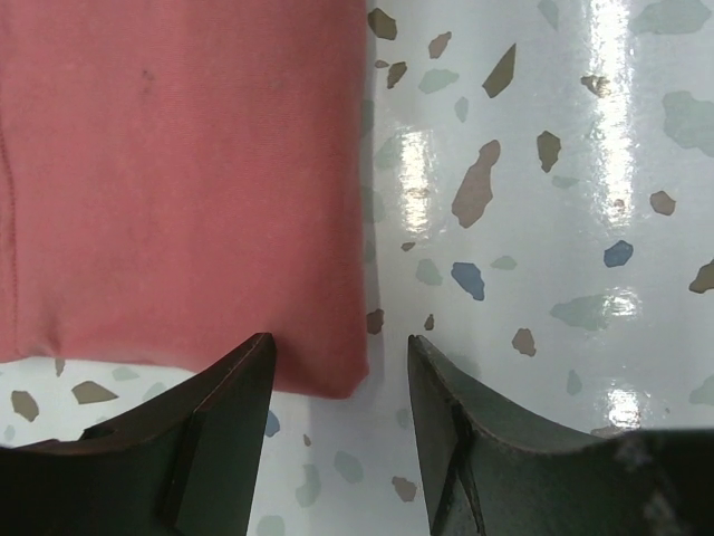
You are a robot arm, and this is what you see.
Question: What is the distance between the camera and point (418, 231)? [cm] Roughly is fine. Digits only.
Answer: 16

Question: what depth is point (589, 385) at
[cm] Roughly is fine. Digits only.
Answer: 15

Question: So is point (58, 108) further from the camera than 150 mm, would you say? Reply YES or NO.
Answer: YES

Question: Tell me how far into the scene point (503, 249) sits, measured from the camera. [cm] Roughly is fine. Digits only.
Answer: 15

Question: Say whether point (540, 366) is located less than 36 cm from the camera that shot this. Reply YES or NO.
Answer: YES

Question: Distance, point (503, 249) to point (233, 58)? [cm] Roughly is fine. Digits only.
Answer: 12

